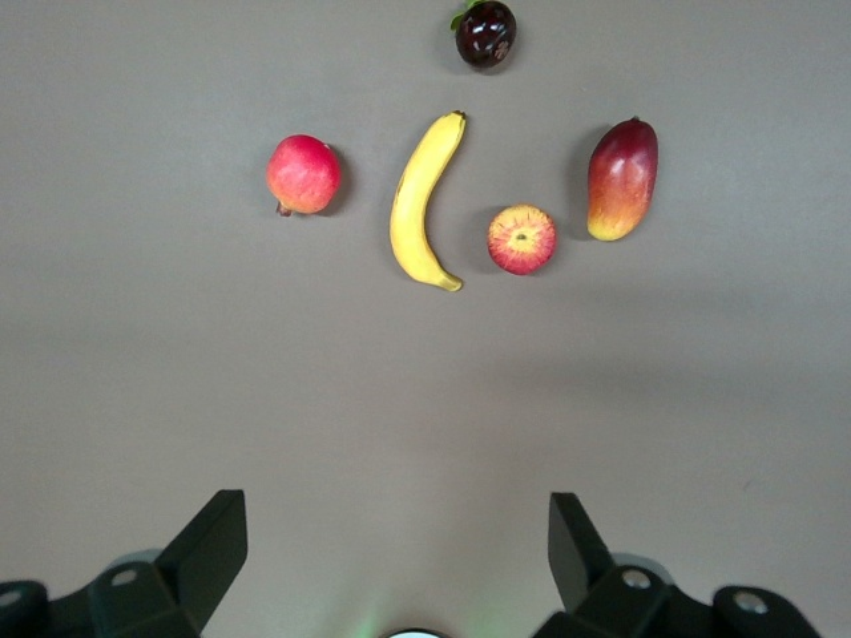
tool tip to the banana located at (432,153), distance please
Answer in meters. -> 0.446 m in a straight line.
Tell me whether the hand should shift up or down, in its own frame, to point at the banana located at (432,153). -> Shift up.
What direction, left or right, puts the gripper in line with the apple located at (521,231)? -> Pretty sure it's right.
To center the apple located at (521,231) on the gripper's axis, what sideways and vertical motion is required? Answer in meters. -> Move 0.102 m right and 0.124 m up.
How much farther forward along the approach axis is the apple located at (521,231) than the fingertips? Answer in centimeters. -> Around 36.7 cm forward.
